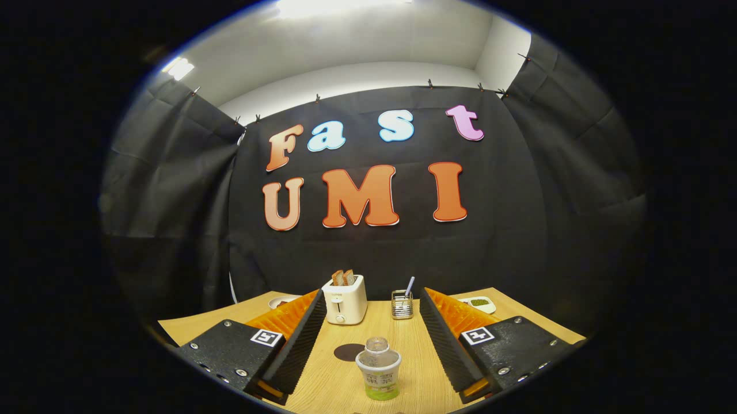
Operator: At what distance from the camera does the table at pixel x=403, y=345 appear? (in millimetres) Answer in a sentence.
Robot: In camera coordinates, the table at pixel x=403, y=345 has a depth of 375 millimetres.
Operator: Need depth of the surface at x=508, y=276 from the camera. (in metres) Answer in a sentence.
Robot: The range from the camera to the surface at x=508, y=276 is 0.649 metres.
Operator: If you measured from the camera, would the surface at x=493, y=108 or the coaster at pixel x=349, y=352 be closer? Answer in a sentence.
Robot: Checking the surface at x=493, y=108 against the coaster at pixel x=349, y=352, the one with less depth is the coaster at pixel x=349, y=352.
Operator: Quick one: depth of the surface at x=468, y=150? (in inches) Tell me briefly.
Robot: The depth of the surface at x=468, y=150 is 30.3 inches.
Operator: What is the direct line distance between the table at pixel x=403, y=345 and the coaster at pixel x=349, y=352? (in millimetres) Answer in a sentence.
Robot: distance from the table at pixel x=403, y=345 to the coaster at pixel x=349, y=352 is roughly 154 millimetres
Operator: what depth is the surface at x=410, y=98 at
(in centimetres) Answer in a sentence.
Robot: The surface at x=410, y=98 appears at a camera distance of 90.2 centimetres.
